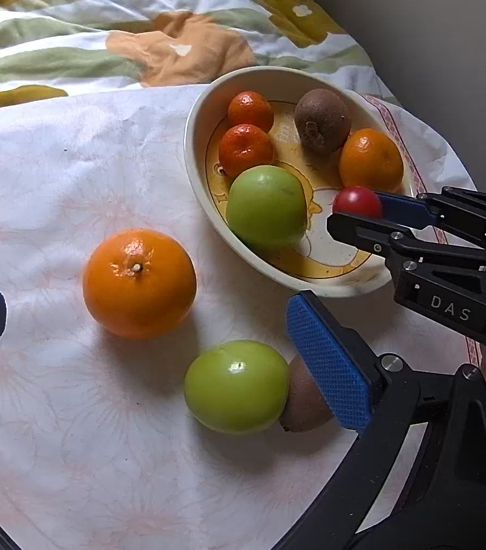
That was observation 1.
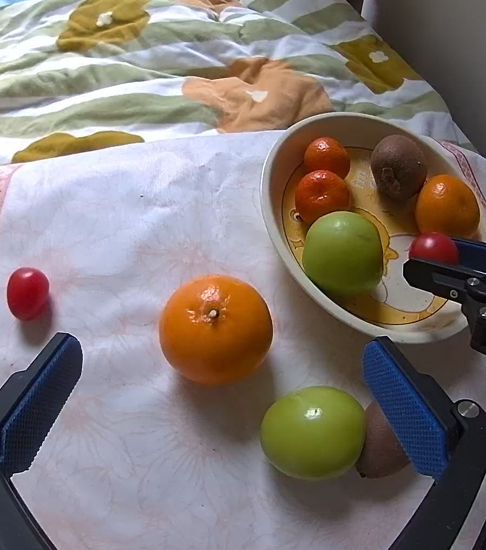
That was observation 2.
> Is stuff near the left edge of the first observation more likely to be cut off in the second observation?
no
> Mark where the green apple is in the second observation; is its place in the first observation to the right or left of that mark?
left
